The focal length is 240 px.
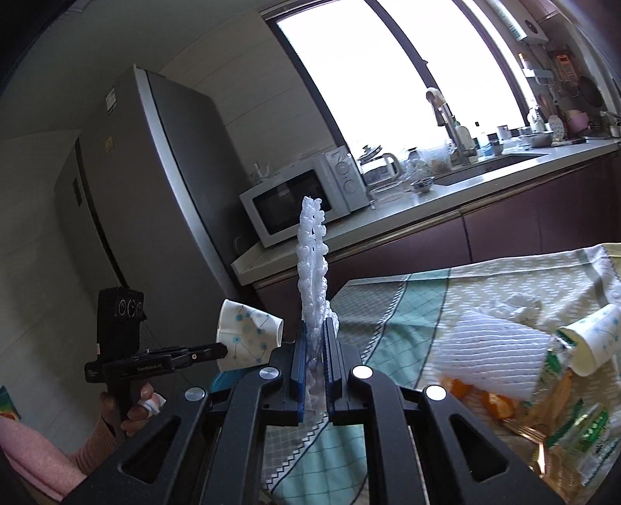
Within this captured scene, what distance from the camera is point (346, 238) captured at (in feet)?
2.268

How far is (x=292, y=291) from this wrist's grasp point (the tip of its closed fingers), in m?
0.657

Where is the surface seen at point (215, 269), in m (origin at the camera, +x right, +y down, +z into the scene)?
(-0.313, 0.000, 0.732)

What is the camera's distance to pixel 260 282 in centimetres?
79.2

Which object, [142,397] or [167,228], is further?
[167,228]

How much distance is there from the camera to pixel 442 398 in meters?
0.057

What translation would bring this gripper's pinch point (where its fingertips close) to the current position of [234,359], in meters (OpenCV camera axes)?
(-0.097, 0.074, 0.139)

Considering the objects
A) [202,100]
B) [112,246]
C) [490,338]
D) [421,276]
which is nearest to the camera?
[490,338]

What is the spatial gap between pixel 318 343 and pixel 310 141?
1233mm

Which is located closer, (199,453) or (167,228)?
(199,453)

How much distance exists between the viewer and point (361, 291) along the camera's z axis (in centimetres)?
50.2

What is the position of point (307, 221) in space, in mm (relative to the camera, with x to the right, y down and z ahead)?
(-2, -27, 133)

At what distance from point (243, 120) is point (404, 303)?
1266mm

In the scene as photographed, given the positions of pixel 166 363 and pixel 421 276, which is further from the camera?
pixel 421 276

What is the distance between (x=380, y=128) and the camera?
112.8 cm

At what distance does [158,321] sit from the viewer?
32.99 inches

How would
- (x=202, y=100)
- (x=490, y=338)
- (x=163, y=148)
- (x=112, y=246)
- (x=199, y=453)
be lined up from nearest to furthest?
(x=199, y=453) → (x=490, y=338) → (x=163, y=148) → (x=112, y=246) → (x=202, y=100)

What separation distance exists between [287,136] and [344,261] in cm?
82.8

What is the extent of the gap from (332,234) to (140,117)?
2.626 ft

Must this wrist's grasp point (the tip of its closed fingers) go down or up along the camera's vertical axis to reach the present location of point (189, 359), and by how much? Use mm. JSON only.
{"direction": "down", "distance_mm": 57}

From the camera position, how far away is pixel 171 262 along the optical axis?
715 millimetres

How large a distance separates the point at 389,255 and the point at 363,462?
0.589 meters

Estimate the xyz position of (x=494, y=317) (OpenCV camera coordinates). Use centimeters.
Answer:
(25.3, 6.7, 25.5)

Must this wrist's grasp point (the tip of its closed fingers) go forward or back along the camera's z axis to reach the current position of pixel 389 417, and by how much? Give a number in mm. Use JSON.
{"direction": "back", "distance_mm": 76}

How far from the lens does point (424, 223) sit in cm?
63.4

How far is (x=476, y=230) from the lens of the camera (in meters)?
0.608

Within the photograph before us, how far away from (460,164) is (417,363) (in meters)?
1.133
